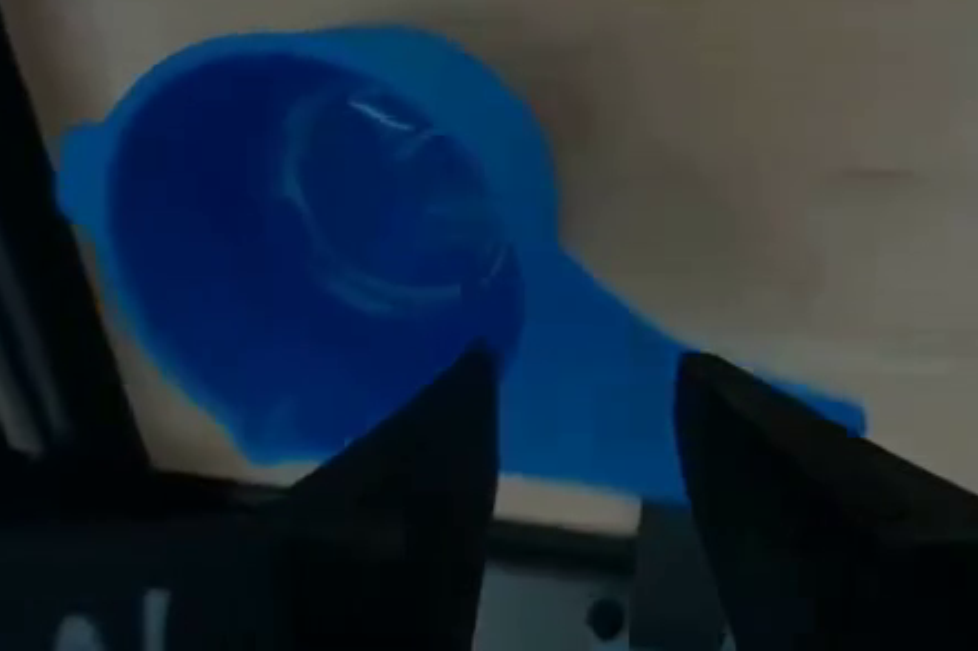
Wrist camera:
Own-frame vertical end effector shift toward the light blue cup: up
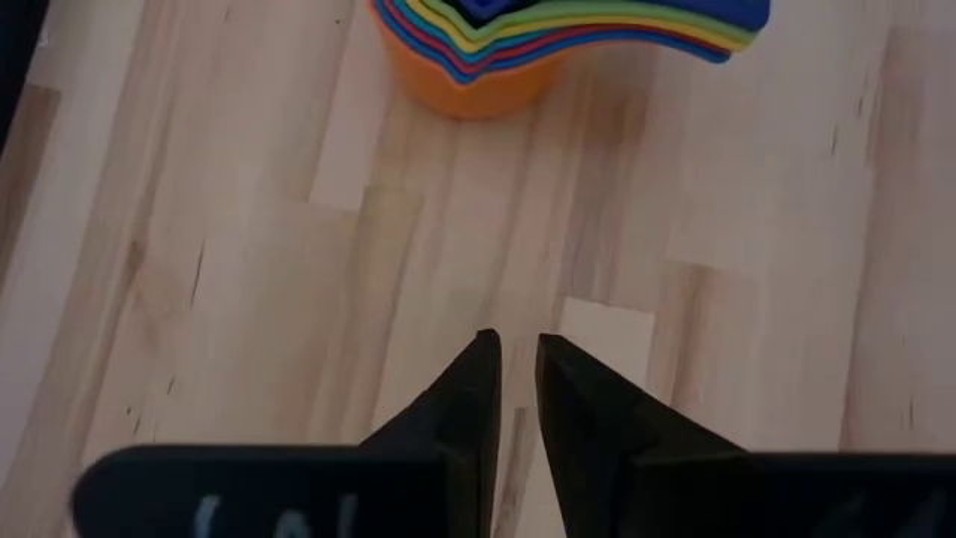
Own-frame vertical end effector shift toward the orange cup: up
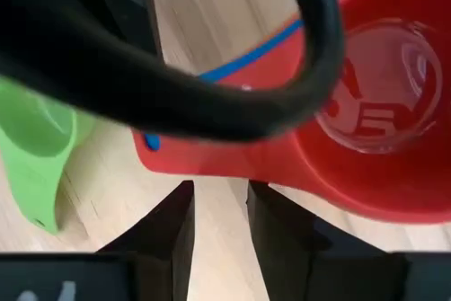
Own-frame vertical end effector shift toward the red cup: up
